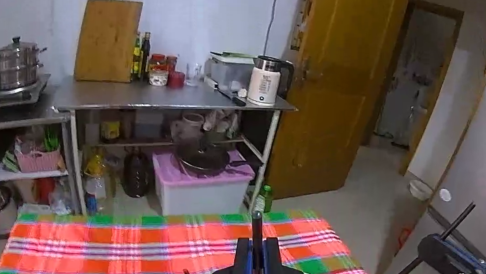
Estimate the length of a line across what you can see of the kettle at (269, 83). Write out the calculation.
Actual size ≈ 25.0 cm
Opposite edges: (265, 106), (275, 57)
Apparent size = √((275 − 265)² + (106 − 57)²) = 50 px
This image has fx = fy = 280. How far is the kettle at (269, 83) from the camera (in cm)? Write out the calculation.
Depth = focal length × actual size / apparent size = 280 × 25.0 / 50 = 140.0 cm
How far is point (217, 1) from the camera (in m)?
1.387
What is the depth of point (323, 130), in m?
1.841
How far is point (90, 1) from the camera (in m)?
1.045
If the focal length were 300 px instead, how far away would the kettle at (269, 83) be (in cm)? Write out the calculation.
Depth = focal length × actual size / apparent size = 300 × 25.0 / 50 = 150.0 cm
